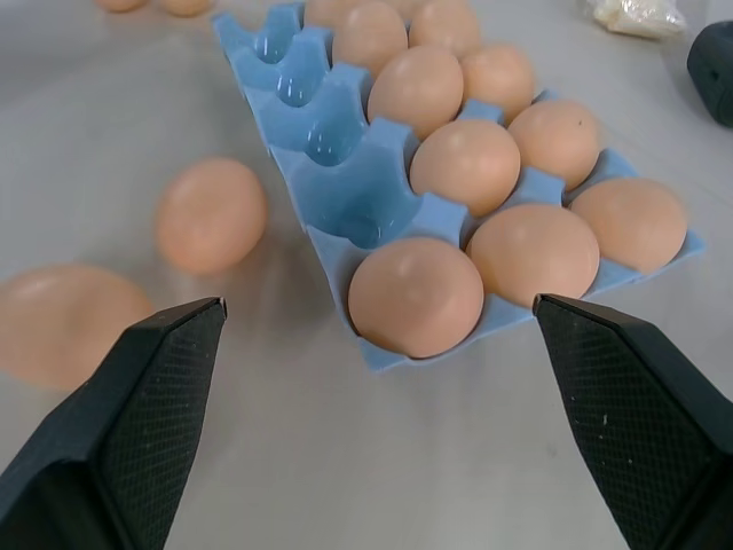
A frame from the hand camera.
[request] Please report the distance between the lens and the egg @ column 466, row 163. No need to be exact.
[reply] About 17 cm from the camera.
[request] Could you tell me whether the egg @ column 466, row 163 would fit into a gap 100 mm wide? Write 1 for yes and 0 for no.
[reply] 1
